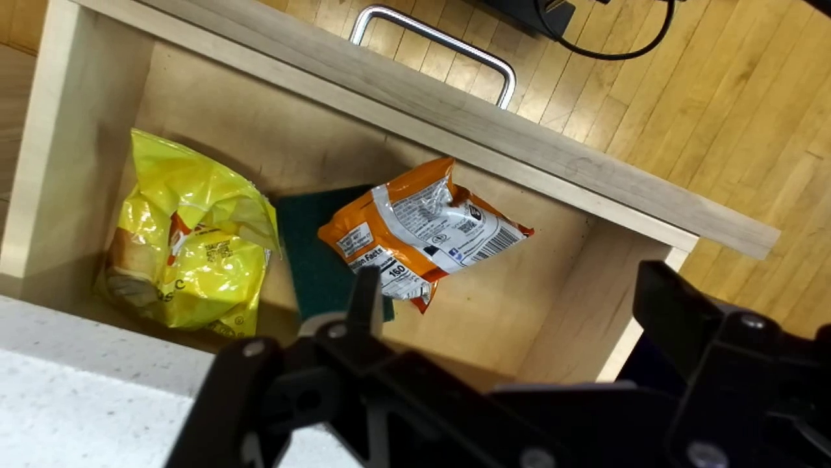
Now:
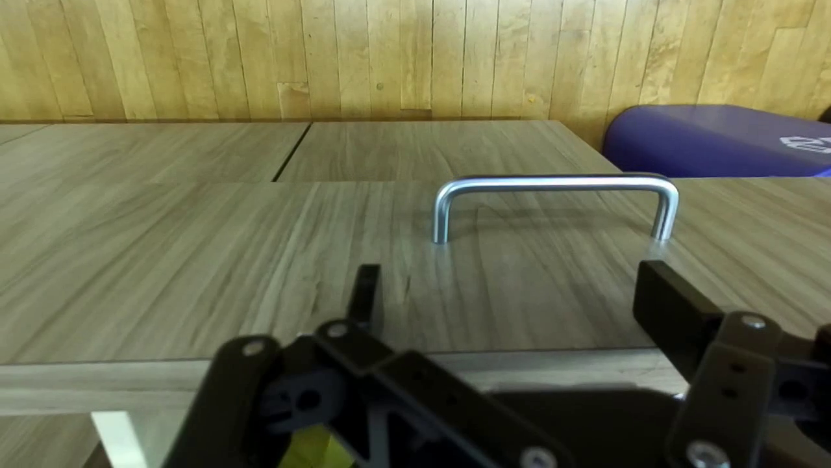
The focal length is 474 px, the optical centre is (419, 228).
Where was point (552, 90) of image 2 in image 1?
hidden
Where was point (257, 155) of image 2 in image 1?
hidden
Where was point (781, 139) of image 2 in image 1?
hidden
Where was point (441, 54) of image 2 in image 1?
hidden
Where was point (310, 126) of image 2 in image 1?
hidden
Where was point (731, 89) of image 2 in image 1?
hidden
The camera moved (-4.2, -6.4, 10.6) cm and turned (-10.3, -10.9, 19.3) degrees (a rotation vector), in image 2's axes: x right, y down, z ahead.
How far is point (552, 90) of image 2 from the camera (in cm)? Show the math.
Same point in image 1: hidden, so can't triangulate
Estimated depth ≈ 90.4 cm
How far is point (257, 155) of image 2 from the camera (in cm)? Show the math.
Same point in image 1: hidden, so can't triangulate
Estimated depth ≈ 65.7 cm
